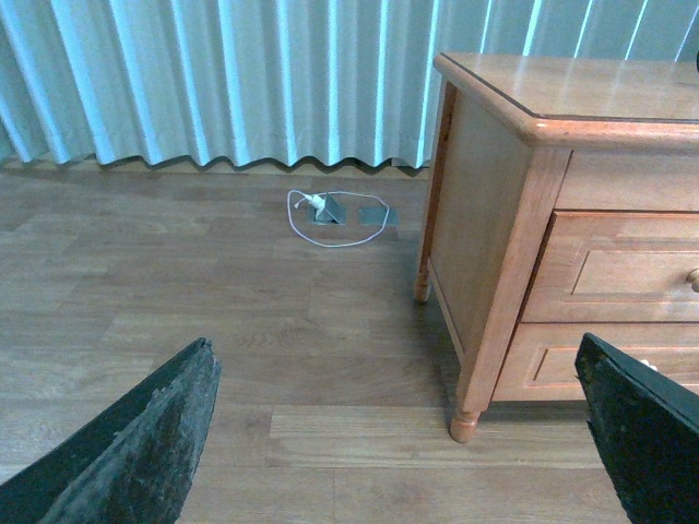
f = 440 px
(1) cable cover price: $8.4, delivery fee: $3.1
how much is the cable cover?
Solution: $8.4
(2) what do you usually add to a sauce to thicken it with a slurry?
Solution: cornstarch mixed with cold water
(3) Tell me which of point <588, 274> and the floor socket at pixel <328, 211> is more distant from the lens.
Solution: the floor socket at pixel <328, 211>
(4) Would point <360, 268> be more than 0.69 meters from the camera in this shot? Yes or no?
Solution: yes
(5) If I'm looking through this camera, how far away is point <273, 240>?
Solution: 1.19 meters
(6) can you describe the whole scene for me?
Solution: it's an indoor space with a greyish-brown wood-look floor and a pale blue pleated curtain or blind across the back. a wooden desk with drawers stands on the right, and a white cable loops over the floor near the middle. two dark gripper fingers poke in from the lower corners.
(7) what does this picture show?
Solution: a wooden desk with drawers on a wood-look floor, with a pale blue curtain behind it and a white cable plugged in at the floor.
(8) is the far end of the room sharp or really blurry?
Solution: fairly sharp
